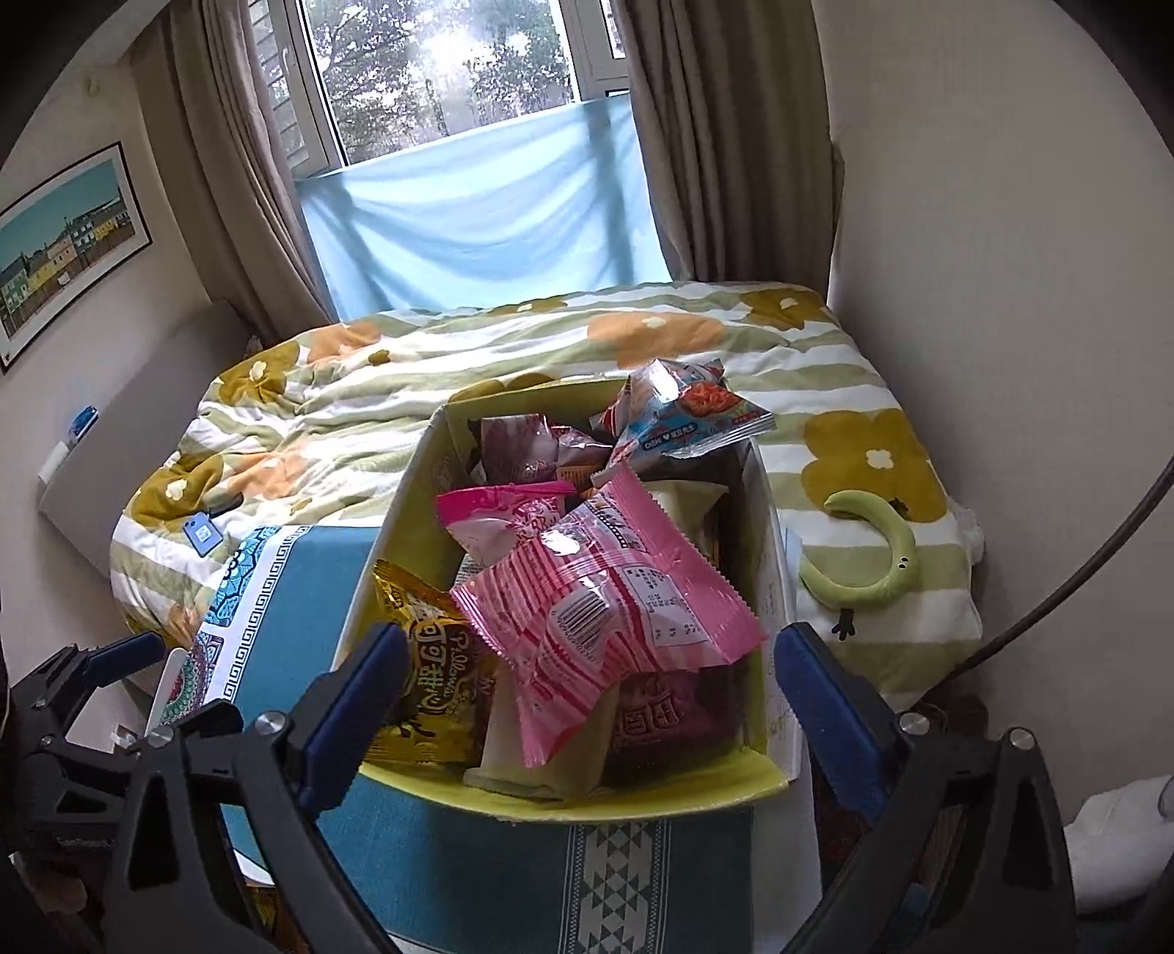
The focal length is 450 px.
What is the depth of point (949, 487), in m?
0.65
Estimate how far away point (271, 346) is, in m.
1.30
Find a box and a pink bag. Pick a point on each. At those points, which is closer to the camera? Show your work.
Box: at (413, 541), depth ≈ 29.5 cm
Pink bag: at (609, 594), depth ≈ 16.1 cm
Compare the depths: 16.1 < 29.5
Answer: pink bag
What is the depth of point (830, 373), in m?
0.74
